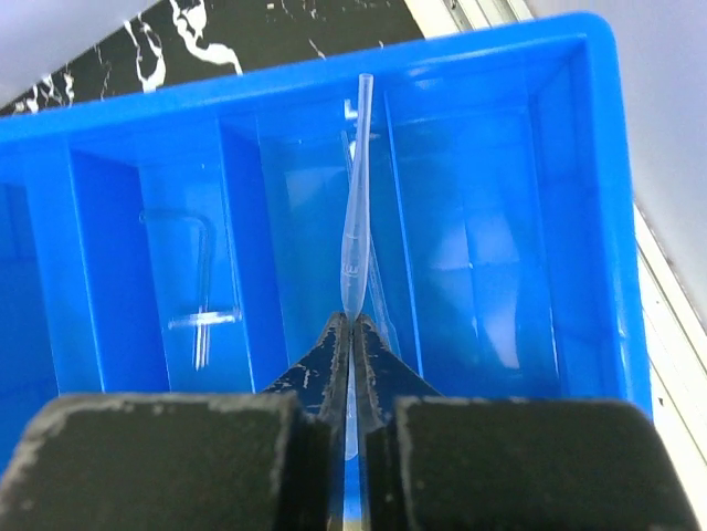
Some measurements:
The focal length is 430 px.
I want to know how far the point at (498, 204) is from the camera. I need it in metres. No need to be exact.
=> Close to 0.25 m.
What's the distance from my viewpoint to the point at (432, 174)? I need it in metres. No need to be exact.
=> The camera is 0.26 m from the point at (432, 174).
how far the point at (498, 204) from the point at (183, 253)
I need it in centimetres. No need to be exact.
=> It's about 20 cm.
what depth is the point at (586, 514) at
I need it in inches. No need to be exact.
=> The depth is 1 in.
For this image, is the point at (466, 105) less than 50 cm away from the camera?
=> Yes
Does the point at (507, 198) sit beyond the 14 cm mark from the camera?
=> Yes
